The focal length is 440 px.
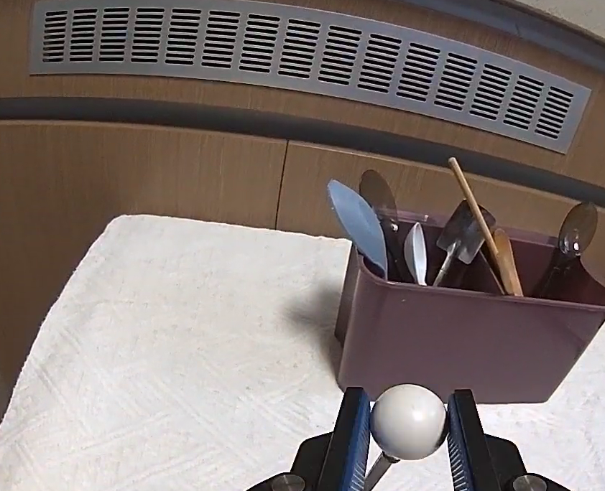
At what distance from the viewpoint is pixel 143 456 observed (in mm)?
232

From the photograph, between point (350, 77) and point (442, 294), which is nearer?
point (442, 294)

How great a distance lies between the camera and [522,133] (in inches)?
15.82

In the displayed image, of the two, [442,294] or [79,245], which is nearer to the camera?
[442,294]

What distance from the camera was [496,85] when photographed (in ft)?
1.25

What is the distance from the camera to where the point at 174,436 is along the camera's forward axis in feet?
0.81

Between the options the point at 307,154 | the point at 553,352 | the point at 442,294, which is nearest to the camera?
the point at 442,294

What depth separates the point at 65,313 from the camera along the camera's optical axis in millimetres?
314

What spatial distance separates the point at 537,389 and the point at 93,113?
1.626 feet

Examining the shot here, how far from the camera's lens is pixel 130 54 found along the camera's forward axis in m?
0.38

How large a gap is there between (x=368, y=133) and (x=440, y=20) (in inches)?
5.22

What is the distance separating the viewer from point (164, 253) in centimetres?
40.1

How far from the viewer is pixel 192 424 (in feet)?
0.84

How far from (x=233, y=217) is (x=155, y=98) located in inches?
5.97

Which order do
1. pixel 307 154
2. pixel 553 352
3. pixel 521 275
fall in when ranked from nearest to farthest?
pixel 553 352 < pixel 521 275 < pixel 307 154

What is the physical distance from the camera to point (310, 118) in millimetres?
421

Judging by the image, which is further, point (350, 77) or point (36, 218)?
point (36, 218)

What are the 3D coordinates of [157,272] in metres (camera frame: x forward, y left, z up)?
(0.376, 0.129, -0.021)

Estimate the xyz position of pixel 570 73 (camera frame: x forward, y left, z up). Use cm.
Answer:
(36.3, -25.7, 18.3)

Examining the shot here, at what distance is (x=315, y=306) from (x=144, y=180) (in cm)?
23.5

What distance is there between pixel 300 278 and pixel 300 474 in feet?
1.04

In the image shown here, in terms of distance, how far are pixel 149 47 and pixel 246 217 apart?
0.21m

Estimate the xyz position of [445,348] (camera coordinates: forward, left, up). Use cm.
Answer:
(26.1, -8.9, -6.5)
